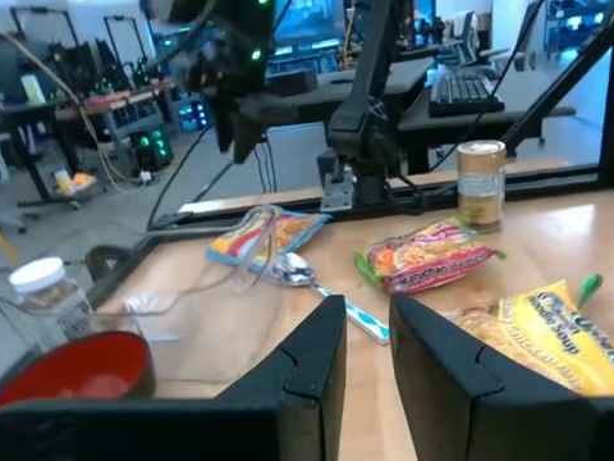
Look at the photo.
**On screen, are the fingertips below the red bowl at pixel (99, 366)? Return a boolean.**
False.

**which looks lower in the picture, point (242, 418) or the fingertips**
In the picture, point (242, 418) appears lower than the fingertips.

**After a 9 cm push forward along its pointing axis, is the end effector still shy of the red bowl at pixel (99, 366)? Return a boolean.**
True

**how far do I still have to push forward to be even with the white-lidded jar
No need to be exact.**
24 cm ahead.

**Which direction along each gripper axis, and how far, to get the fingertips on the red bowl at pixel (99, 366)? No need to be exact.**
Go 20 cm left, 17 cm down and 19 cm forward.

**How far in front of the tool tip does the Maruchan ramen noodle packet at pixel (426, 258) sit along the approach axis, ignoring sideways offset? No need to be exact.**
Still 31 cm.

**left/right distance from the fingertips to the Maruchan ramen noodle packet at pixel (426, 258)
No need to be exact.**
Approximately 10 cm right.

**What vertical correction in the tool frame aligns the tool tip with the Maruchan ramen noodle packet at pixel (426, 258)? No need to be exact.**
It's 12 cm down.

